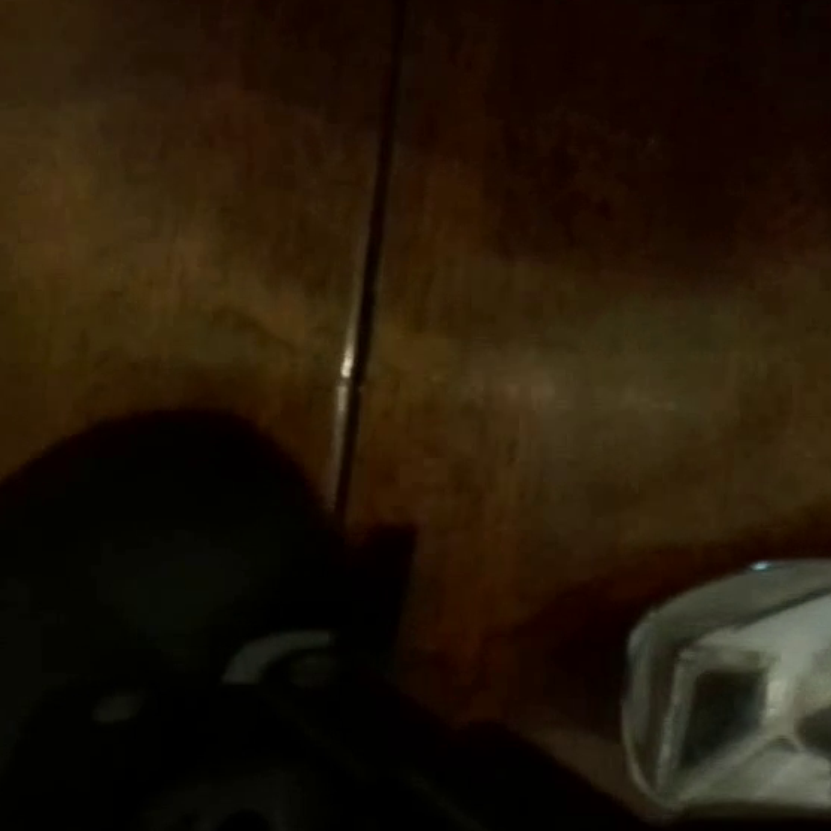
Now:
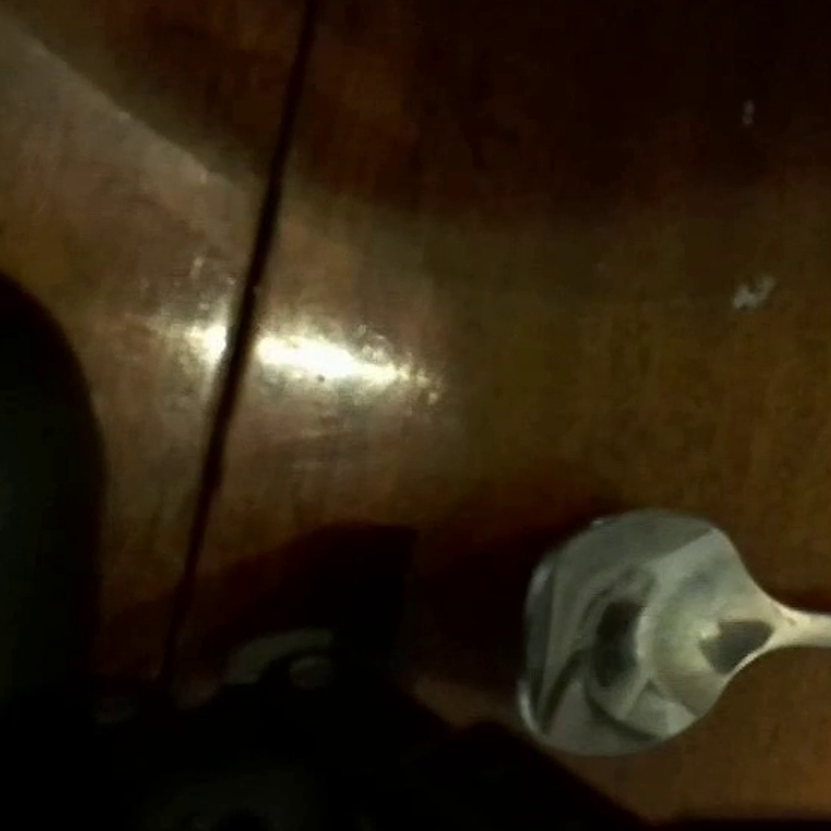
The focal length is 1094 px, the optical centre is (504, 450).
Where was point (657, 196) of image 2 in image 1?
[776, 236]
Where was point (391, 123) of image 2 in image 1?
[475, 217]
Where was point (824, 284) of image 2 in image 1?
out of view
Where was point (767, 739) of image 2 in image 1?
out of view
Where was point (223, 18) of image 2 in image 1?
[307, 157]
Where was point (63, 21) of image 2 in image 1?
[172, 189]
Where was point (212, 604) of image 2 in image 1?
hidden
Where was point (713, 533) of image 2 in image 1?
out of view
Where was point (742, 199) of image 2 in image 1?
out of view
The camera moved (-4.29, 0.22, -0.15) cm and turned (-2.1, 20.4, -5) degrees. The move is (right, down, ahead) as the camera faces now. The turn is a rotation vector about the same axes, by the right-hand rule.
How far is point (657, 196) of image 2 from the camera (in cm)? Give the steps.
Match in image 1: (776, 236)
Lens distortion: small
With the camera's turn undone = (776, 236) rotated by (2.1, -20.4, 5) degrees = (401, 207)
Disparity in x = 401 − 657 = -256 px
Pixels from centre = 401 − 504 = -103 px
Depth = (focal length × move right − pixels from centre × move ahead) / disparity = (1094 × (-4.29) − (-103) × (-0.15)) / (-256) = (-4693.26 − 15.45) / (-256) = -4708.71 / (-256) = 18.4 cm
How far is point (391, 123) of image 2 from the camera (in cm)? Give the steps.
Match in image 1: (475, 217)
Lens distortion: small
With the camera's turn undone = (475, 217) rotated by (2.1, -20.4, 5) degrees = (87, 136)
Disparity in x = 87 − 391 = -304 px
Pixels from centre = 87 − 504 = -417 px
Depth = (focal length × move right − pixels from centre × move ahead) / disparity = (1094 × (-4.29) − (-417) × (-0.15)) / (-304) = (-4693.26 − 62.55) / (-304) = -4755.81 / (-304) = 15.6 cm
